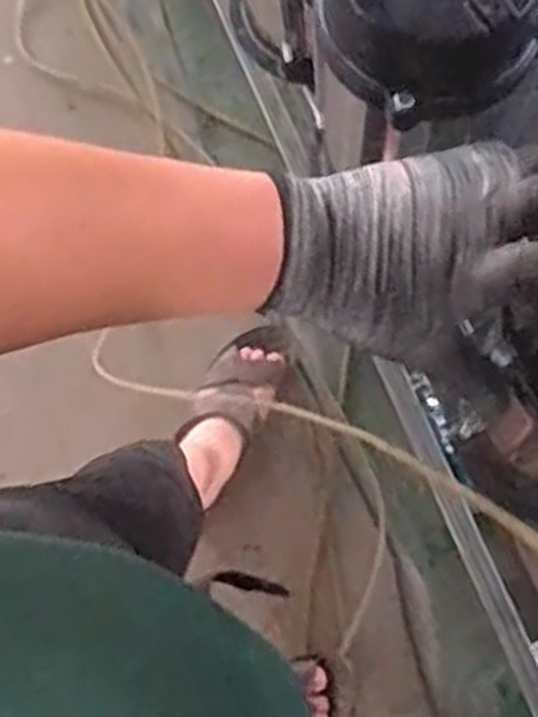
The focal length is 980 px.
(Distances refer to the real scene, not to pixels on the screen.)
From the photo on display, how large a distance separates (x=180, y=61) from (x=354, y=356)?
59.8cm

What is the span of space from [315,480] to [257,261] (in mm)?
1041

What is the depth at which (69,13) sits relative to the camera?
1681 millimetres

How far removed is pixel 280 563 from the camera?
4.727 feet

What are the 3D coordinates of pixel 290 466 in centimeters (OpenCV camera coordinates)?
(3.4, 15.0, 145.1)

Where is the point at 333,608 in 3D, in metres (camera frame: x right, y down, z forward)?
(0.093, 0.340, 1.431)

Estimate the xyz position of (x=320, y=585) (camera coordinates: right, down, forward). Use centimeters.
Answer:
(7.6, 31.1, 143.6)

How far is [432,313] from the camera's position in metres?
0.455

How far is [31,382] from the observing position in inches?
61.40

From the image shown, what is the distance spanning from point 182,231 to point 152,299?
0.032m

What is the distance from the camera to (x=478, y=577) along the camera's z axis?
127.8 centimetres

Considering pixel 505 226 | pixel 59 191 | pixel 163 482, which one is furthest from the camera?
pixel 163 482

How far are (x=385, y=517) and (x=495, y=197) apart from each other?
3.425 ft

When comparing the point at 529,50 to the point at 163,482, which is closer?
the point at 529,50

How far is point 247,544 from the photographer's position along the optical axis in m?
1.455

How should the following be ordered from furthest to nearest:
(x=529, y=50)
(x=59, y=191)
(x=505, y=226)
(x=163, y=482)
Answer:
(x=163, y=482)
(x=529, y=50)
(x=505, y=226)
(x=59, y=191)

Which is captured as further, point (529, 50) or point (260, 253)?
point (529, 50)

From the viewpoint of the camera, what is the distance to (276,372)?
1.464 metres

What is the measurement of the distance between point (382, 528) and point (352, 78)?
101.0 centimetres

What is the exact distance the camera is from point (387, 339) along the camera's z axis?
1.538 feet

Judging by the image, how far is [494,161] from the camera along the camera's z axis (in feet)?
1.497

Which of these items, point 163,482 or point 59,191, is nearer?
point 59,191

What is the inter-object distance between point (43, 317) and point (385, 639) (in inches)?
44.64
